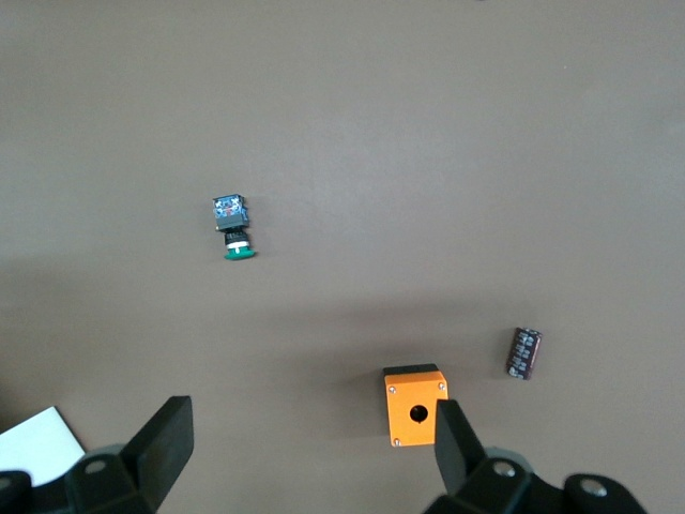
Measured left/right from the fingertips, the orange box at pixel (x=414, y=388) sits ten centimetres right.
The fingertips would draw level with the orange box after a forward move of thirty-one centimetres.
